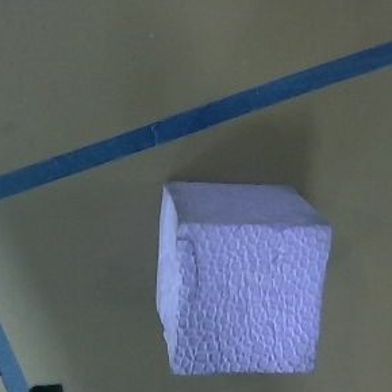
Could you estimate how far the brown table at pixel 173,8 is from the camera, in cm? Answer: 25.7 cm
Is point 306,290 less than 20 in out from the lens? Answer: yes
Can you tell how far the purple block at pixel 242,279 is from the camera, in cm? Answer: 22.5 cm
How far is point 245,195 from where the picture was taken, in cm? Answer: 25.9 cm
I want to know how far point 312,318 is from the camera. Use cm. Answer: 23.1 cm
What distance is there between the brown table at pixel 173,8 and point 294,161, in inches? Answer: 3.4 in
